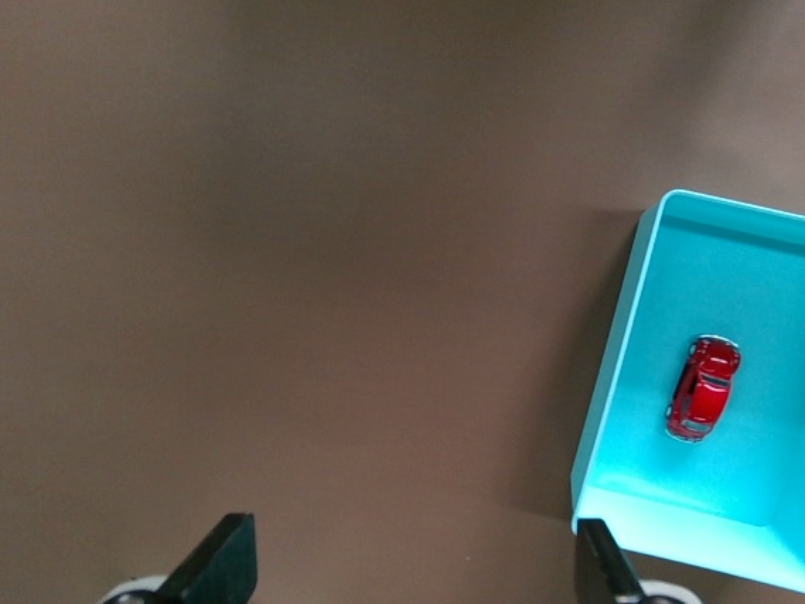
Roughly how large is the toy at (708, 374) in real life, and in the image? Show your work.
True size ≈ 10.2 cm
Edges: (687, 438), (721, 338)
Size in pixels = √((721 - 687)² + (438 - 338)²) = 106 px
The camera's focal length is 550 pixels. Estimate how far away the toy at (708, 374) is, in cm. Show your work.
Depth = focal length × true size / size in pixels = 550 × 10.2 / 106 = 52.9 cm
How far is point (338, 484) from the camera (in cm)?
57.6
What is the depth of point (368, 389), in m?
0.556
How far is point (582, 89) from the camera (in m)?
0.493
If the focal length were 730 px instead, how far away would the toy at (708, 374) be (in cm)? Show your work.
Depth = focal length × true size / size in pixels = 730 × 10.2 / 106 = 70.2 cm
